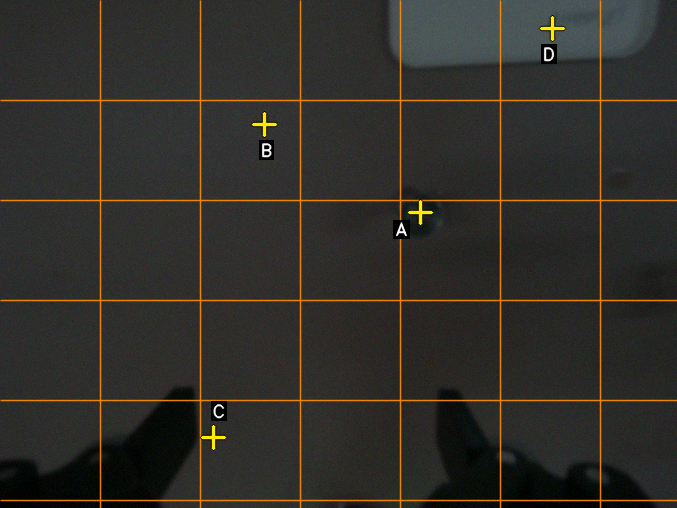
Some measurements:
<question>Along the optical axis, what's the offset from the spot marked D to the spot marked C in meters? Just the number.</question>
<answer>0.169</answer>
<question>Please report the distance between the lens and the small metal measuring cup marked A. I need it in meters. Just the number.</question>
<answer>0.452</answer>
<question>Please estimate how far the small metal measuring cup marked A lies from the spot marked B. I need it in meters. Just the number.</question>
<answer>0.233</answer>
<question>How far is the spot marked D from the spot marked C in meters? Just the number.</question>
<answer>0.745</answer>
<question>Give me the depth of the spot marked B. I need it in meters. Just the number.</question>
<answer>0.525</answer>
